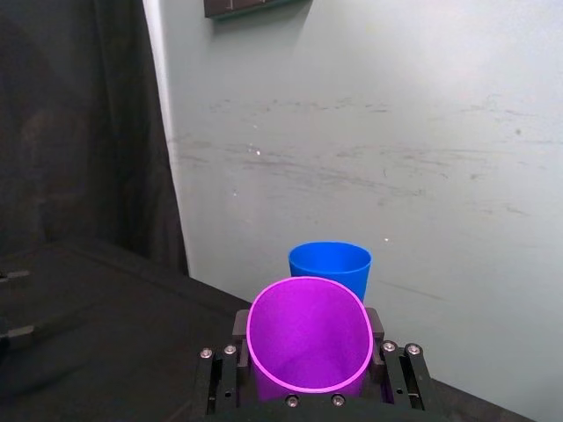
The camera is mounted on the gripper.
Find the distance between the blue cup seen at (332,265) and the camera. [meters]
I'd say 0.299m.
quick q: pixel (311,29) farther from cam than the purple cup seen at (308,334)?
Yes
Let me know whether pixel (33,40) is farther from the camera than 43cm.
Yes
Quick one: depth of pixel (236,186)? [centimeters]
Its depth is about 88.9cm.
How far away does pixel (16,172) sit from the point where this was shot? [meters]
The depth is 0.725m.
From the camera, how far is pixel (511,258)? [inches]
It's roughly 21.1in from the lens.
